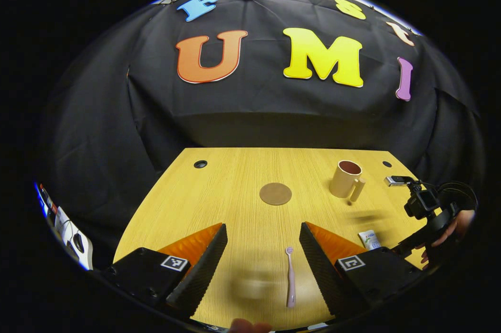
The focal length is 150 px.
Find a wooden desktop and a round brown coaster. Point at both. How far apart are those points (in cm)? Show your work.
Wooden desktop: at (229, 190), depth: about 42.8 cm
Round brown coaster: at (275, 193), depth: about 41.9 cm
Gap across the image: about 13.2 cm
Depth gap = 42.8 - 41.9 = 0.9 cm
Total distance = sqrt(gap across the image^2 + depth gap^2) = sqrt(13.2^2 + 0.9^2) = 13.2 cm
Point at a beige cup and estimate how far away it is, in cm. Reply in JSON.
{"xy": [345, 179], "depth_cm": 37.2}
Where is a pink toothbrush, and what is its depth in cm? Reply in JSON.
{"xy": [290, 278], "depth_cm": 21.0}
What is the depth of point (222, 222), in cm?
33.1
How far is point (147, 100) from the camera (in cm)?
43.5
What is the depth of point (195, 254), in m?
0.085
